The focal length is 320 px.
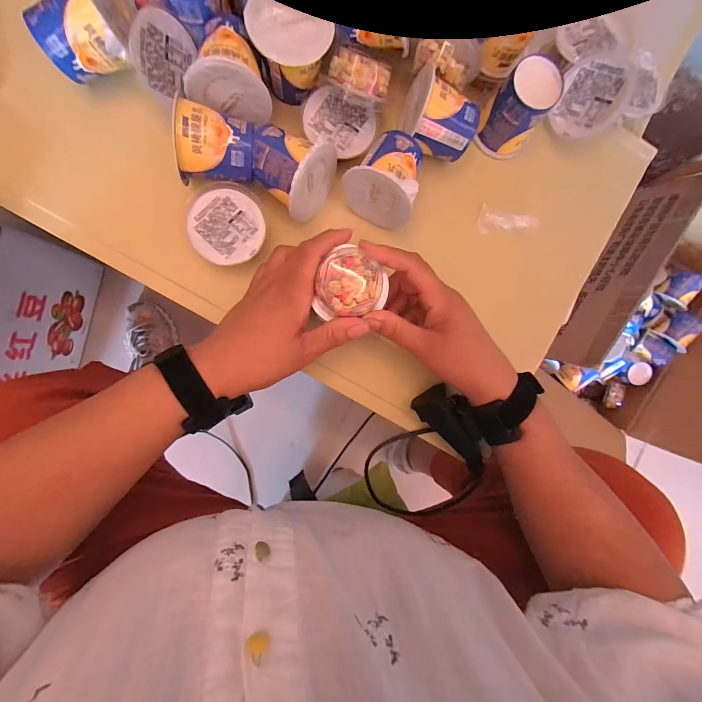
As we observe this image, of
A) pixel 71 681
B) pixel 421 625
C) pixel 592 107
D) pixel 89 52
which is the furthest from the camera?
pixel 592 107

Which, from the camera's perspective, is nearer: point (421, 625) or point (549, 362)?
point (421, 625)

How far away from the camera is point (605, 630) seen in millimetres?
189

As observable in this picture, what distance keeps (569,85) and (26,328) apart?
80.3cm

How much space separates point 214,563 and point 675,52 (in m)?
0.679

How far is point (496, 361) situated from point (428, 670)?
20.0 cm

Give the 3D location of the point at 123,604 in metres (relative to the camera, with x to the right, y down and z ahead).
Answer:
(-0.125, 0.139, 0.176)

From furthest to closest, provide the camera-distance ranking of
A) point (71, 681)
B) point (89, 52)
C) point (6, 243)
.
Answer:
point (6, 243)
point (89, 52)
point (71, 681)

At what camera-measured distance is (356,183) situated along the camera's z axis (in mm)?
291

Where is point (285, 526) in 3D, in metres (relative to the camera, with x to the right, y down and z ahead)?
(-0.047, 0.127, 0.232)

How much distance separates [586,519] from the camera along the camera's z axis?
0.242m

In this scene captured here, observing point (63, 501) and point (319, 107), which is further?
point (319, 107)

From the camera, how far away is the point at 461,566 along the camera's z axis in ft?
0.783

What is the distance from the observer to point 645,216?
1.853 feet

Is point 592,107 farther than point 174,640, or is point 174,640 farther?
point 592,107

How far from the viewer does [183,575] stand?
190 mm

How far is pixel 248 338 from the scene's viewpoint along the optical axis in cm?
24.9

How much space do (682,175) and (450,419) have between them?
2.163 ft

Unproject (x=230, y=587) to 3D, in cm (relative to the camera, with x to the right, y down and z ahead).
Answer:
(-7.0, 13.8, 18.6)

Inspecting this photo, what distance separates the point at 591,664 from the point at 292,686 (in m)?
0.157

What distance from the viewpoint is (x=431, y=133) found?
288mm

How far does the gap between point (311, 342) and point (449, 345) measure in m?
0.112

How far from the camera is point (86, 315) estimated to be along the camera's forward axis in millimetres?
644
